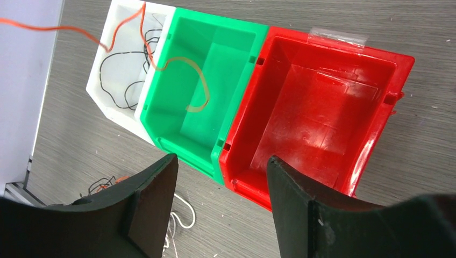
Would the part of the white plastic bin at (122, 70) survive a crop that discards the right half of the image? yes
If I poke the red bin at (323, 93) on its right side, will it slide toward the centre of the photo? yes
